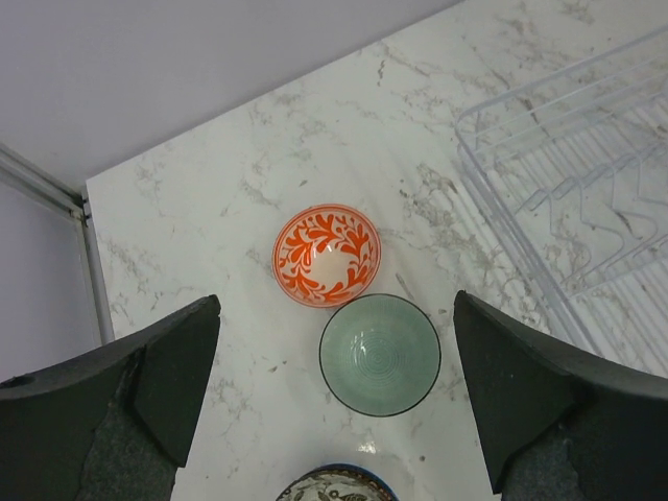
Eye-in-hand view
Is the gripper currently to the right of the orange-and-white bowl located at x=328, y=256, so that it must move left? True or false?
True
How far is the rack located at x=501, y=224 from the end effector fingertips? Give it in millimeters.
About 369 mm.
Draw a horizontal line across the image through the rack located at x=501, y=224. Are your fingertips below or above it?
The fingertips appear below the rack located at x=501, y=224 in the image.
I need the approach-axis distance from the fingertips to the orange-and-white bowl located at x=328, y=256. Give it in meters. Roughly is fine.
That'd be 0.22 m.
